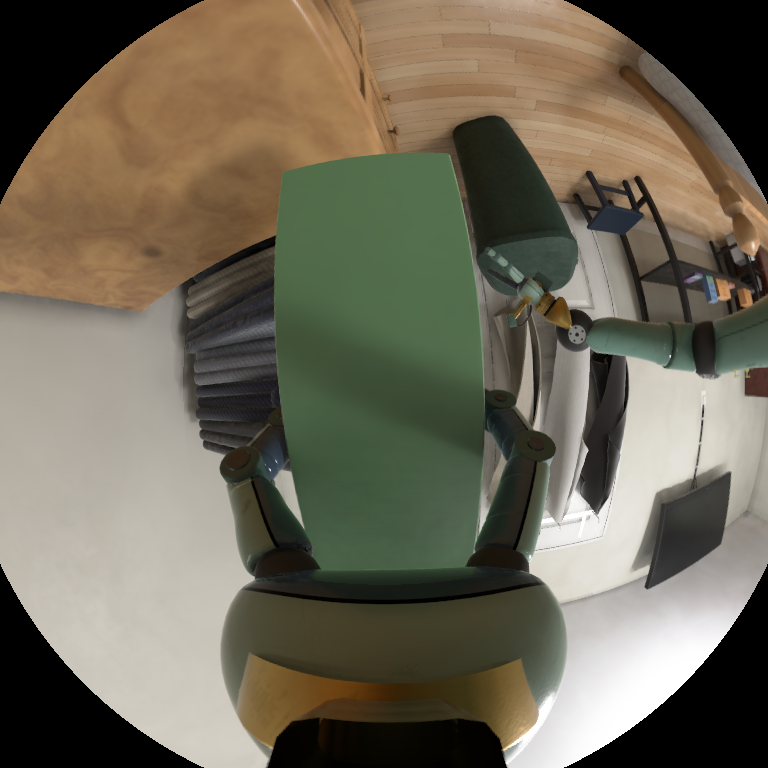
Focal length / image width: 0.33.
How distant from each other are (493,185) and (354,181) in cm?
84.0

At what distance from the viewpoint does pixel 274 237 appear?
320 mm

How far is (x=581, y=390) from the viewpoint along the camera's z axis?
0.914 m

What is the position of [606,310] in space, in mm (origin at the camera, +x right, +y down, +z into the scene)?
(1213, -401, 980)

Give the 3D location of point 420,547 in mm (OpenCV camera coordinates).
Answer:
(11, 50, 67)

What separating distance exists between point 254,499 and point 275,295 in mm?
51

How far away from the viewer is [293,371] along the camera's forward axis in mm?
63

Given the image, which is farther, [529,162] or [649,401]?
[649,401]

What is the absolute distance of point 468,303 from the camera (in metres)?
0.059

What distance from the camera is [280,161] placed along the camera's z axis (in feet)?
0.405

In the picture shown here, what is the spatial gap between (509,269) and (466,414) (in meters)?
0.343

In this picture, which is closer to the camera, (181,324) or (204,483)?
(181,324)

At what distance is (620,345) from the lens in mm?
254

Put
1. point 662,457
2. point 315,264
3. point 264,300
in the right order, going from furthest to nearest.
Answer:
point 662,457
point 264,300
point 315,264

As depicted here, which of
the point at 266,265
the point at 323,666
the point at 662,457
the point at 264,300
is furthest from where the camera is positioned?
the point at 662,457

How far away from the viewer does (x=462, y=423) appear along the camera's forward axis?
0.062 meters

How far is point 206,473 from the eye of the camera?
1.556ft

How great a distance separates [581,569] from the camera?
1020mm

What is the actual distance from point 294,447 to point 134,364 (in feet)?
1.701

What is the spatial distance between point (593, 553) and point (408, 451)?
6.527ft

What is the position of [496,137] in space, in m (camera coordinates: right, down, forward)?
(0.403, -0.882, 0.543)

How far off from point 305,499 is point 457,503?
0.143 ft
